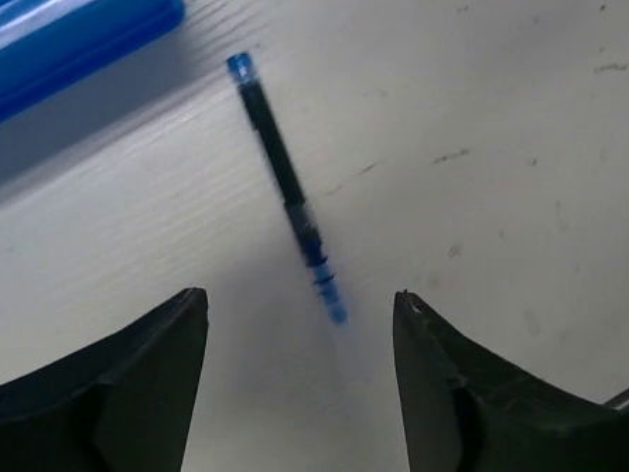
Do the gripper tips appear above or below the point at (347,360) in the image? Above.
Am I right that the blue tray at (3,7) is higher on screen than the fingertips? Yes.
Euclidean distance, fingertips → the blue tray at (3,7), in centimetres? 9.7 centimetres.
